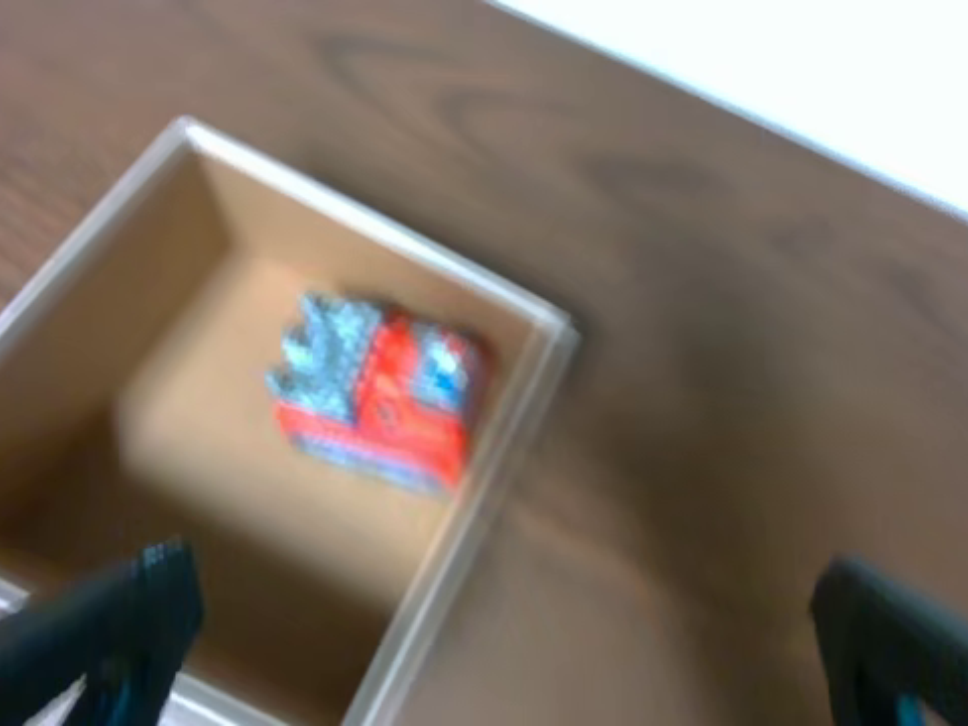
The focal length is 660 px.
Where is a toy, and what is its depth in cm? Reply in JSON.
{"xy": [378, 382], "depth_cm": 28.4}
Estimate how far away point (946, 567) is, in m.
0.375
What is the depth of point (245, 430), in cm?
33.3
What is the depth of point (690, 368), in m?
0.392
